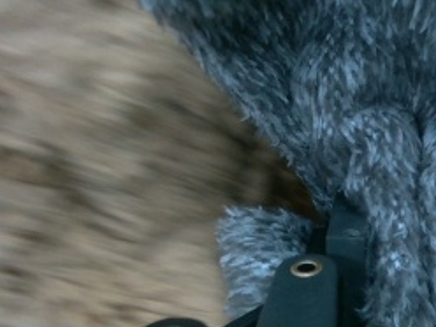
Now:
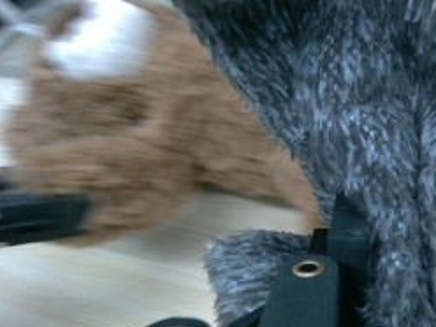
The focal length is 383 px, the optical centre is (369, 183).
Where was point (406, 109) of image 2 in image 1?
moved
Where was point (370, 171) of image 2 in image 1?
moved
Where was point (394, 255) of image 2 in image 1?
moved
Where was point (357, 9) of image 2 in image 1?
moved
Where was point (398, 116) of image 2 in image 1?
moved
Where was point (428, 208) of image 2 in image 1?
moved
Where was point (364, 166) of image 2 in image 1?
moved
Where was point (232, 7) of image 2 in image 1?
on the gripper
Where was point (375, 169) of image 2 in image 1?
moved
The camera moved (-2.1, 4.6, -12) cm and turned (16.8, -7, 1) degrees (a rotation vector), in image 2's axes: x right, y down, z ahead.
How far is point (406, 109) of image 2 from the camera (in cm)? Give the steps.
Match in image 1: it moved, so can't triangulate
Estimated depth ~ 9.1 cm
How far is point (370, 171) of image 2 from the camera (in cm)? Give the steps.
Match in image 1: it moved, so can't triangulate
Estimated depth ~ 8.4 cm
